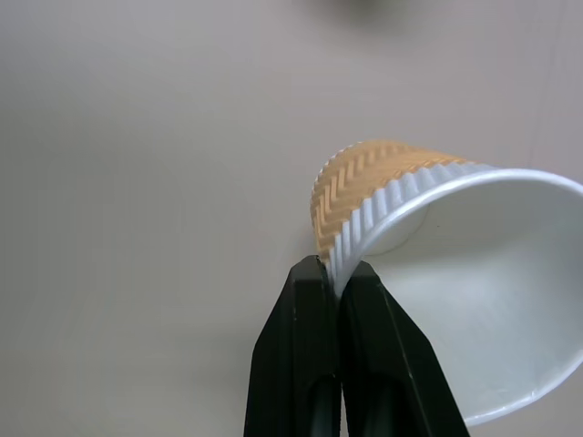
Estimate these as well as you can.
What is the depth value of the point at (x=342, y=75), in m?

approx. 0.233 metres

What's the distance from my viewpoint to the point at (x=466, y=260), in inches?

approx. 4.8 inches

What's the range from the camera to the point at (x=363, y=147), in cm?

approx. 11.8 centimetres

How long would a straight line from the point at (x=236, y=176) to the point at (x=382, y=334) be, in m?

approx. 0.180 metres

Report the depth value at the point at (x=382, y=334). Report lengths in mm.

approx. 66 millimetres

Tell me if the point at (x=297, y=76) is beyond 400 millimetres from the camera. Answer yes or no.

no

